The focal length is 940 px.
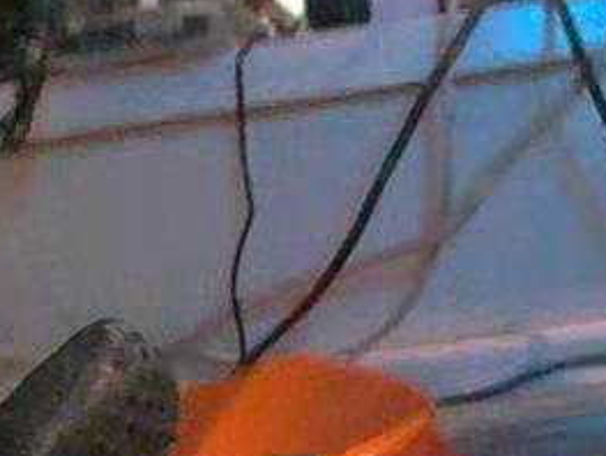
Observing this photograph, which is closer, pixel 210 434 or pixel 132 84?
pixel 210 434

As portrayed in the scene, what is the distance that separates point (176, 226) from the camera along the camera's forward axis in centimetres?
57.4

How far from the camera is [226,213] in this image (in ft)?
1.861

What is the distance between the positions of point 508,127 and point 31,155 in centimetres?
28.7

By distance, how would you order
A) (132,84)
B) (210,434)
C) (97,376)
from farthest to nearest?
(132,84) → (210,434) → (97,376)

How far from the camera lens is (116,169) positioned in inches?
22.69

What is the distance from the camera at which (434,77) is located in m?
0.508

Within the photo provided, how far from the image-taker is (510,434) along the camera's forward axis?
1.616 feet

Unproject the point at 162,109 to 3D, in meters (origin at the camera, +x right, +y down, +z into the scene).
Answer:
(-0.081, -0.068, 0.562)

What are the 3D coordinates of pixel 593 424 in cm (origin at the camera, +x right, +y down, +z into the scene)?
(15.8, 10.7, 48.7)

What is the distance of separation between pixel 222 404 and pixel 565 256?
224 millimetres

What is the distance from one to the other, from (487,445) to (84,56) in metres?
0.309

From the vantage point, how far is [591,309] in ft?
1.816

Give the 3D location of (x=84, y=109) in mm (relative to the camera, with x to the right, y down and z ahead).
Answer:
(-128, -69, 571)

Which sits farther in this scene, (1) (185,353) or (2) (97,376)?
(1) (185,353)

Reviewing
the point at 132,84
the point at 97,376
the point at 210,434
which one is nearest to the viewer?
the point at 97,376

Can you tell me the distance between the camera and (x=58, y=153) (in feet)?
1.910

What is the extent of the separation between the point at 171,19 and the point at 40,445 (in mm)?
468

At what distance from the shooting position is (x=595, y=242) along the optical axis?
544mm

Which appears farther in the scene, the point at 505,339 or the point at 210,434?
the point at 505,339

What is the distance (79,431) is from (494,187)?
48.6 cm

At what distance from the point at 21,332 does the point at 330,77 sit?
9.99 inches

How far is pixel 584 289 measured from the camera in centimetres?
55.1
